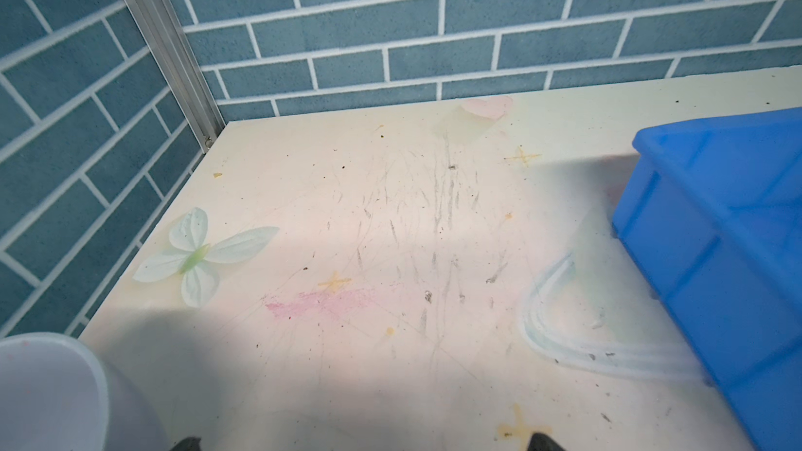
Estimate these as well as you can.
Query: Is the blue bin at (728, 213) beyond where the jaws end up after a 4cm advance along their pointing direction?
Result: Yes.
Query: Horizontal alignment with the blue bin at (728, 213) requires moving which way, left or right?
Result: right
